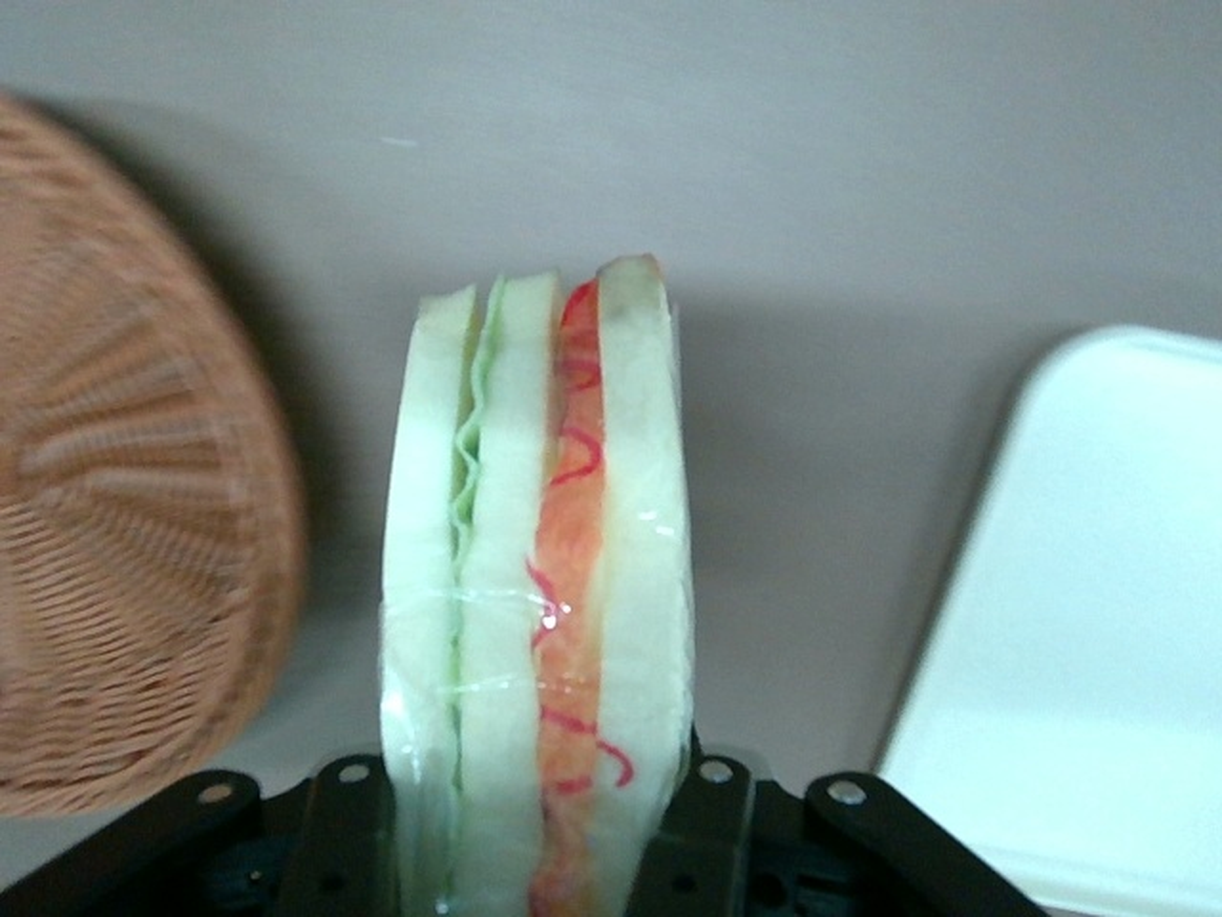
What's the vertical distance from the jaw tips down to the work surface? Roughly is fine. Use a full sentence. To bring its tips level with the work surface, the hand must descend 15 centimetres.
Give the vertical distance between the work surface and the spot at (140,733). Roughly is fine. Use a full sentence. Relative to the work surface, the height of the spot at (140,733) is 3 centimetres.
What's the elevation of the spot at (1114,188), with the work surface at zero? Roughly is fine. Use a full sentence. The spot at (1114,188) is 0 centimetres above the work surface.
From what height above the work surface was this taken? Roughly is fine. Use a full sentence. The lens's height over the work surface is 29 centimetres.
